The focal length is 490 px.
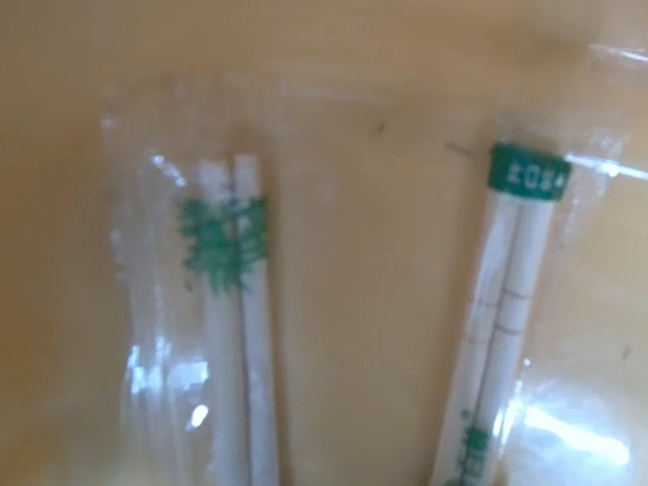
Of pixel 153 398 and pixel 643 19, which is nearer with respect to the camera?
pixel 643 19

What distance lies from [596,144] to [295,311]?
54 millimetres

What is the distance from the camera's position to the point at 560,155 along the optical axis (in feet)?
0.220

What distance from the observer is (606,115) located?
0.065m

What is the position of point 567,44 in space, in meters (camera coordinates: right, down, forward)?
(0.035, -0.027, 0.064)

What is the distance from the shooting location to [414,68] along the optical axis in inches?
2.76

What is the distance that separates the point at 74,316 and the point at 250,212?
3.5cm

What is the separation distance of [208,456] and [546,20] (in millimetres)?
90

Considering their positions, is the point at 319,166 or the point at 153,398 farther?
the point at 153,398

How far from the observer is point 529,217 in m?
0.070

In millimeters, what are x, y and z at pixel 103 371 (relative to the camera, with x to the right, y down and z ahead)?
(-35, 20, 97)

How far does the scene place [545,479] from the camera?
87mm

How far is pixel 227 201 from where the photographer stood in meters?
0.081

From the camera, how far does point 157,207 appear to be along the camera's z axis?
8.5 centimetres

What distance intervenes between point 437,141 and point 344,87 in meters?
0.015

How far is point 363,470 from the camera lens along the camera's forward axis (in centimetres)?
9.1

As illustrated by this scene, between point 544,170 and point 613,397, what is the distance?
0.043 meters

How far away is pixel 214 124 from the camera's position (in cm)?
7.8

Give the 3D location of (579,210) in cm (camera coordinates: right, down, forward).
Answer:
(4.0, -0.5, 6.9)

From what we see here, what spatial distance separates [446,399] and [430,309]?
0.016 metres

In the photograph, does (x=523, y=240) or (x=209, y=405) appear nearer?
(x=523, y=240)
